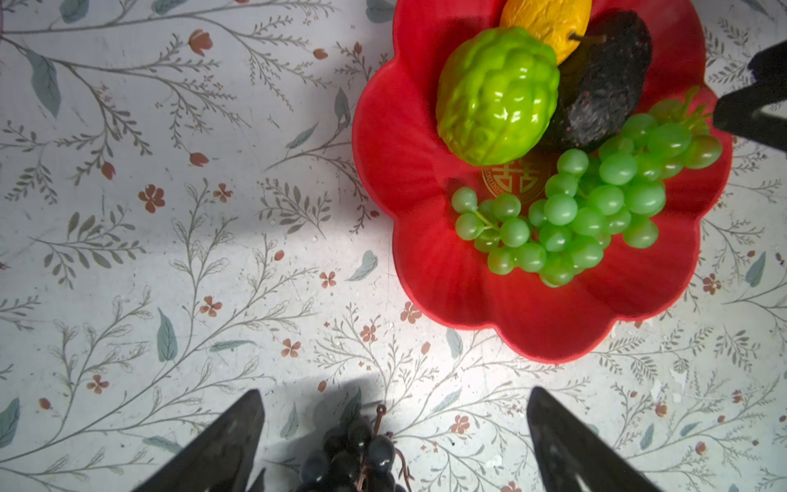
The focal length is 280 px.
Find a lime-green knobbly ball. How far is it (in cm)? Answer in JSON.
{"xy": [501, 76], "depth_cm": 14.5}
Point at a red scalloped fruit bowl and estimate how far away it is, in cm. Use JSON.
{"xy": [550, 323], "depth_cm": 19.5}
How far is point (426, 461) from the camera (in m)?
0.222
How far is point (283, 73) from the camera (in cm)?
19.8
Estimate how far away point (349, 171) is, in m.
0.206
